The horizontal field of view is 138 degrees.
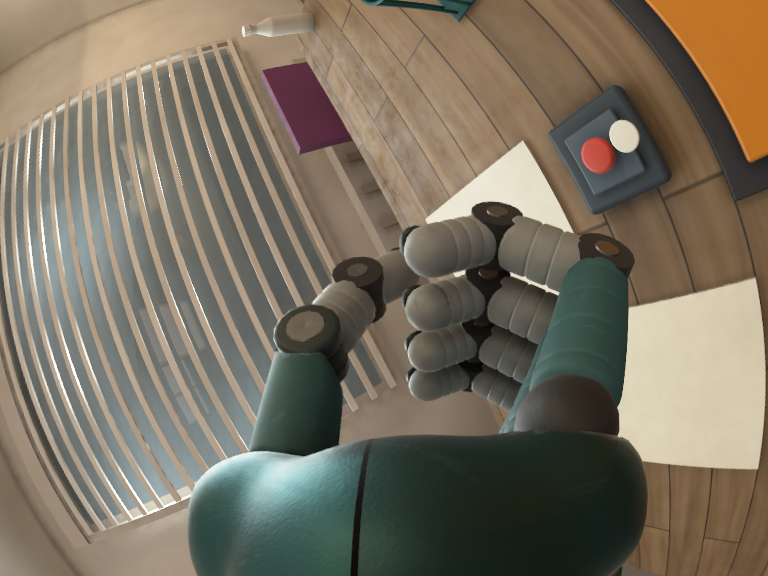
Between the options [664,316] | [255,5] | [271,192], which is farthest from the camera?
[255,5]

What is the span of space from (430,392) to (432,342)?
27mm

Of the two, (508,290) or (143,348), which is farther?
(143,348)

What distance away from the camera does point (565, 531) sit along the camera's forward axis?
2.3cm

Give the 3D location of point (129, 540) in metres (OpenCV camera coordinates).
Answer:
(-1.112, 1.103, 0.757)

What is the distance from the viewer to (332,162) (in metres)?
1.338

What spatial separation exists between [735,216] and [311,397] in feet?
1.250

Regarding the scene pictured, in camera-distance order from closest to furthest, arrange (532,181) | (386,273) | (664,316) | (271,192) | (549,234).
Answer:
(549,234) → (386,273) → (664,316) → (532,181) → (271,192)

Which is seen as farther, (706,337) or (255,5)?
(255,5)

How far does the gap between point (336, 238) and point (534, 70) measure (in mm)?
1170

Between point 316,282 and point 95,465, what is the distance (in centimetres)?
116.8

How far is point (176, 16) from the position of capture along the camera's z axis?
128.7cm

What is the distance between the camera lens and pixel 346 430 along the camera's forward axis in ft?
4.056

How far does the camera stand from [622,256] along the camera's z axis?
0.222ft

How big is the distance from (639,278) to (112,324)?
4.642 ft

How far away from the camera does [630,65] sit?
0.643 feet

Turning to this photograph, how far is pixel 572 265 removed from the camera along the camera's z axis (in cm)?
7.3

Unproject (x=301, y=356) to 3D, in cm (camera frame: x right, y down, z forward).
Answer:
(-2.4, 2.0, 9.1)

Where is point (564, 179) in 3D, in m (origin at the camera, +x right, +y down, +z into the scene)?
(0.222, -0.134, 0.335)

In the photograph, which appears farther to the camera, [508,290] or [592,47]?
[592,47]

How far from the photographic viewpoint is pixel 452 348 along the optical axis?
0.371 feet

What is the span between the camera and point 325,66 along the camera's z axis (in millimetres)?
657

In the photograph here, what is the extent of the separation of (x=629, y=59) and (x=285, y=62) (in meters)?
1.892
